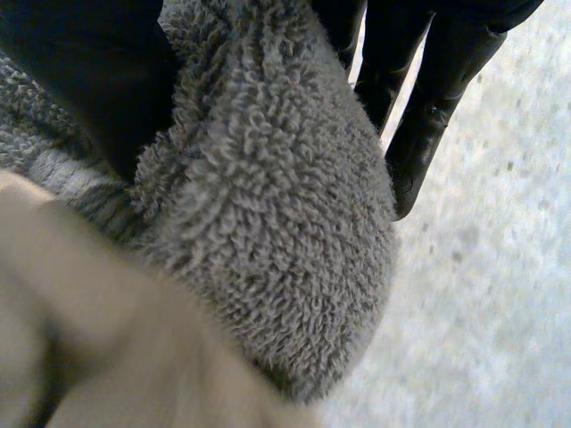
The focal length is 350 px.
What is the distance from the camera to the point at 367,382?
428mm

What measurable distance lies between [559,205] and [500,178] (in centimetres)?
7.6

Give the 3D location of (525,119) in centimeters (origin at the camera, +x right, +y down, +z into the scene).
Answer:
(33.0, -12.4, 47.2)

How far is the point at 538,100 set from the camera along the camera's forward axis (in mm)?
476

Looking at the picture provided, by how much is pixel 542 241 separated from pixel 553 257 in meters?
0.022

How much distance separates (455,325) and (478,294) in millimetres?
49

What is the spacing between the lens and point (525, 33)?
49.9cm

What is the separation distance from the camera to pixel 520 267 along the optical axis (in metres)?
0.433

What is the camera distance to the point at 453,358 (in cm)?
42.1

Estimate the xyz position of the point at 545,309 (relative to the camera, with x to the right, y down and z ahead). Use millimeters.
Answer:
(317, 119, 419)

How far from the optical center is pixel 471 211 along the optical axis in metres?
0.456

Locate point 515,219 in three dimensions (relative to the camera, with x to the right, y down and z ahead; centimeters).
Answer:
(29.8, 1.1, 44.6)

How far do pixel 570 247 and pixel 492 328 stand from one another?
0.141 m

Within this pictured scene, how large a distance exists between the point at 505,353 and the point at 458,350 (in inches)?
2.11

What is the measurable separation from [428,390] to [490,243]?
0.647ft

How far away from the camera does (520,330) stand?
41.8 cm

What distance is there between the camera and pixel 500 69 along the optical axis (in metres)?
0.492

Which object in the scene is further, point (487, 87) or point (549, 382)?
point (487, 87)

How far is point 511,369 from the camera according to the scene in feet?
1.345
